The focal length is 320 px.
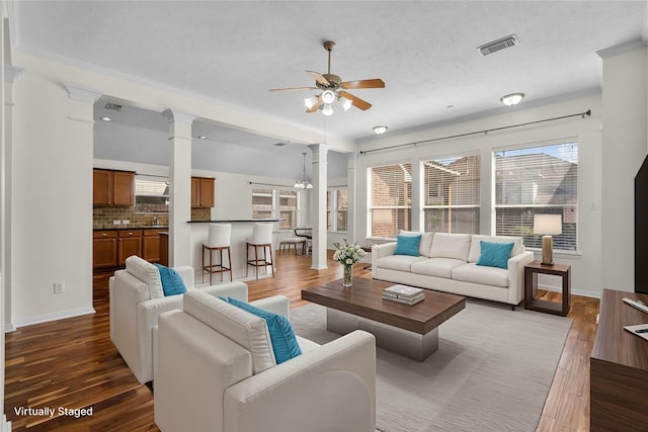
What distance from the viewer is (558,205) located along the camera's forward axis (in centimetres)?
486

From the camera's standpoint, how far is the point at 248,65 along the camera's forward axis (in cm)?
372

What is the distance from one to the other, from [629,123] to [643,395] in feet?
10.6

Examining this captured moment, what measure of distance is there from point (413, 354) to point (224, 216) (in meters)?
7.31

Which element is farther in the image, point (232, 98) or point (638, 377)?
point (232, 98)

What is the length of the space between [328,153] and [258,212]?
293cm

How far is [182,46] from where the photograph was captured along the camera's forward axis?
329 cm

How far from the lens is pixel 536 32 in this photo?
10.00ft

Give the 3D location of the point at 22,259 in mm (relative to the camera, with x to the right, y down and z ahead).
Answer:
(-3157, 456, 3314)

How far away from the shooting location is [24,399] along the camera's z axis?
2064mm

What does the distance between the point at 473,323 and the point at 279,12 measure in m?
3.66

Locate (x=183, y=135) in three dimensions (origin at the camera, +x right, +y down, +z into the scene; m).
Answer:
(-2.03, -1.17, 4.57)

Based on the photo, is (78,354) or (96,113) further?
(96,113)

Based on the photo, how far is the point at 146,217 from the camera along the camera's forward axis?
7789 millimetres

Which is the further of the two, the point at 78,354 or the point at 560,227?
the point at 560,227

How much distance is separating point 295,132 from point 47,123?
3.70 metres

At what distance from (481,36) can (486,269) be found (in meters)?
2.81

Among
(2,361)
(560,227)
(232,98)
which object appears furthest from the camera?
(232,98)

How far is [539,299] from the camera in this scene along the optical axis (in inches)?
168

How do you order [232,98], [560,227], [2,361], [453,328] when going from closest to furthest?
[2,361], [453,328], [560,227], [232,98]

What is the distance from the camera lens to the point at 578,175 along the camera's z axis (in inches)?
180

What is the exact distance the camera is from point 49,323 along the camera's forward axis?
11.1ft

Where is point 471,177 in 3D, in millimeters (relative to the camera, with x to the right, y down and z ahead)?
(2710, -708, 5816)
